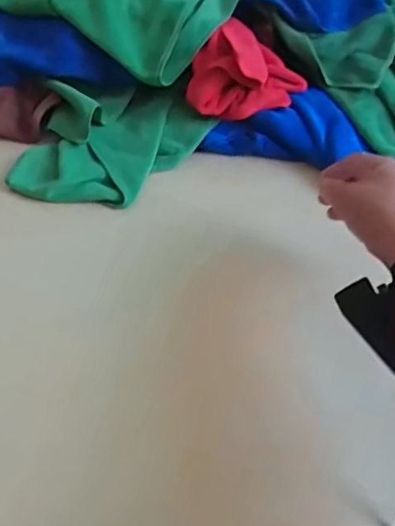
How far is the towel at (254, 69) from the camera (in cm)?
59.3
